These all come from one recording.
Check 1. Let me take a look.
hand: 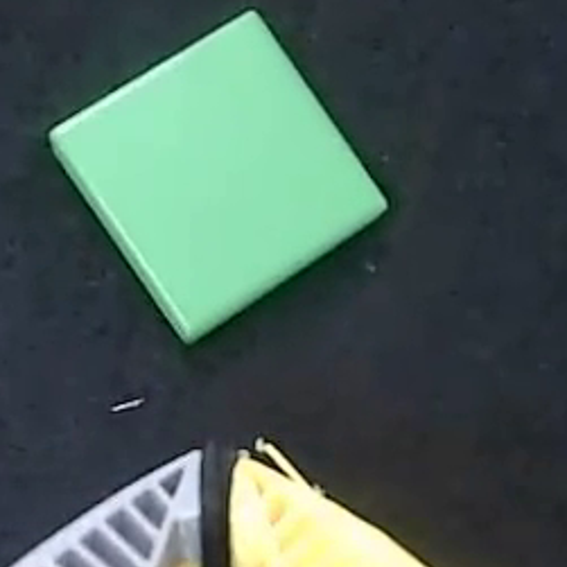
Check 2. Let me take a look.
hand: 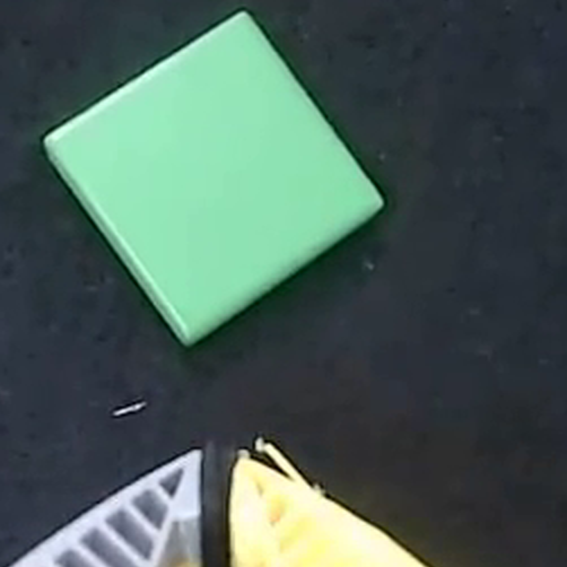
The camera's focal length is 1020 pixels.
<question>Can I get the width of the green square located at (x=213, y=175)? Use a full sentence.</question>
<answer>From the image, the width of the green square located at (x=213, y=175) is estimated at 0.04 m.</answer>
